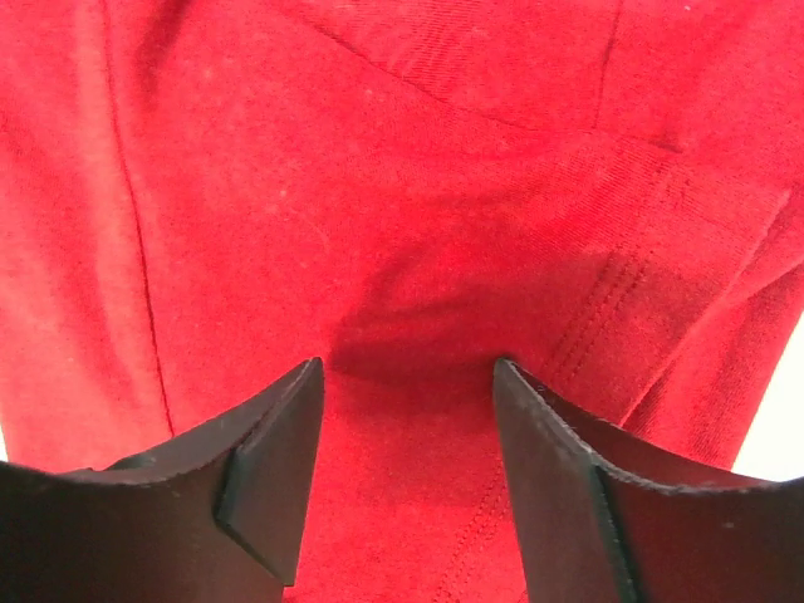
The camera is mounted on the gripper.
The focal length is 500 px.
gap fingertips the red cloth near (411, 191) (cm) ... 5.3
